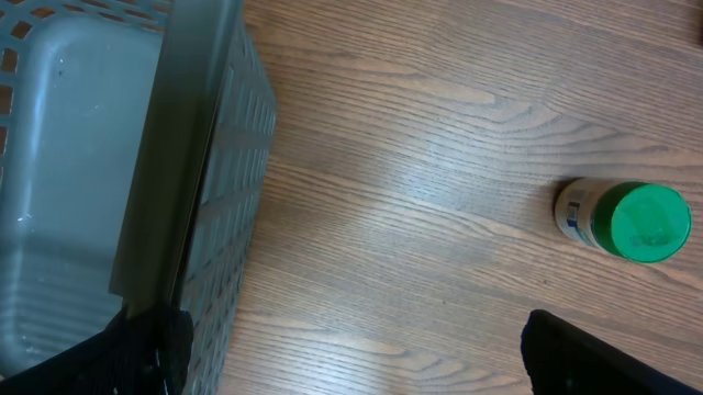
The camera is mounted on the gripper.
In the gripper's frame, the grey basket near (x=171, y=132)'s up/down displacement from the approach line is 0.04 metres up.
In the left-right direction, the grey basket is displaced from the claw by 0.05 metres to the left.
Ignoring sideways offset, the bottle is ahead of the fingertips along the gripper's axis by 0.18 metres.
